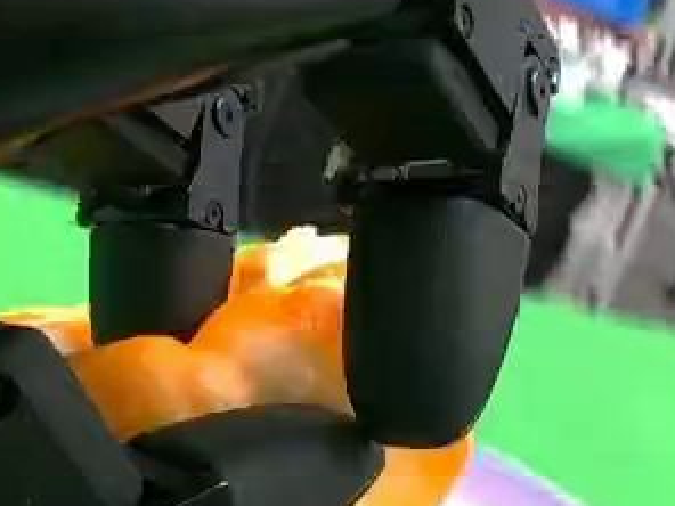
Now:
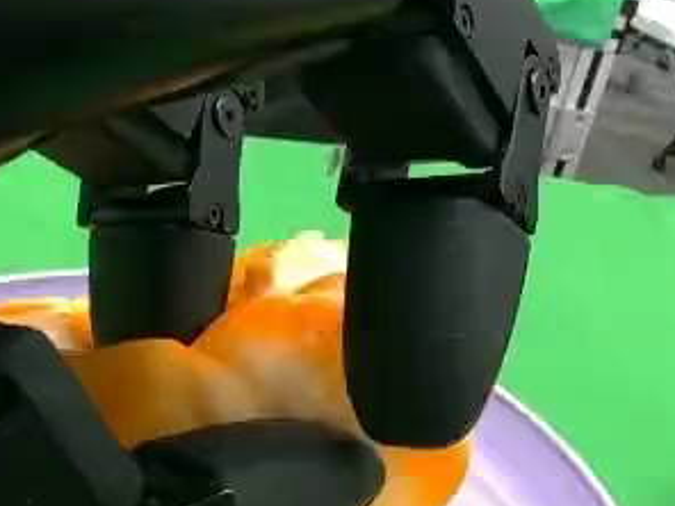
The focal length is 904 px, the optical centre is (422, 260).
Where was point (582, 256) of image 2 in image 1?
[640, 394]
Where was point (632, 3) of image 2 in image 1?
[672, 152]
